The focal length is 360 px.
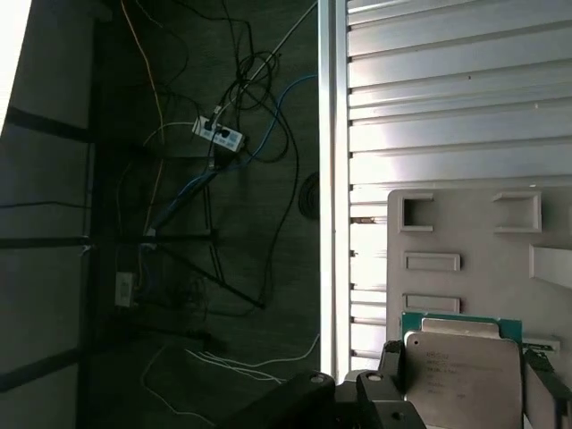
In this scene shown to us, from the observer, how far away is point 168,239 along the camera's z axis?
4.726ft

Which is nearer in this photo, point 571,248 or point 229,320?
point 571,248

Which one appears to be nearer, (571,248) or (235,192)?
(571,248)

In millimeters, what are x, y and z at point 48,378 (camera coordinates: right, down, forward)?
(-1025, 684, 1523)

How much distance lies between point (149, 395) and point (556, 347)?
1547 millimetres

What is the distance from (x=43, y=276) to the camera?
4.925 feet

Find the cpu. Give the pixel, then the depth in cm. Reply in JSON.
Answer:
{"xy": [464, 384], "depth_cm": 13.2}

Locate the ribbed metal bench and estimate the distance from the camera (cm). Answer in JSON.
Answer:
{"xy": [447, 89], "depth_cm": 38.5}

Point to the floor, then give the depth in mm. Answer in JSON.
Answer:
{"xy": [183, 380], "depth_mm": 1412}

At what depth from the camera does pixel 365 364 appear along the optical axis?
1.301ft

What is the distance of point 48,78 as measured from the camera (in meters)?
1.503

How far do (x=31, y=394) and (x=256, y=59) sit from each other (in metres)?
1.665

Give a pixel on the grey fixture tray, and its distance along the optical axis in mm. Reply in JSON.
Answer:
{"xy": [475, 240], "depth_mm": 298}

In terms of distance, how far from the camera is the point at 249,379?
4.338ft

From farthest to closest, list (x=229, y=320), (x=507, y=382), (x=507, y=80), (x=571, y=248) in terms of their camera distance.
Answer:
(x=229, y=320) > (x=507, y=80) > (x=571, y=248) > (x=507, y=382)

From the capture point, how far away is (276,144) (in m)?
1.347

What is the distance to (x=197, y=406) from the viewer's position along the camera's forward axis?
1389mm

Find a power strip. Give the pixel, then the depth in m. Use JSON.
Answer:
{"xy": [218, 133], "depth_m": 1.428}

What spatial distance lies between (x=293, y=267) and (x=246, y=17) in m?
1.015

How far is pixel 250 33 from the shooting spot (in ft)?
4.618

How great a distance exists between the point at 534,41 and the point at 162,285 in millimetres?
1434

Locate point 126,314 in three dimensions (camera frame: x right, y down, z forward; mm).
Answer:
(-690, 406, 1539)
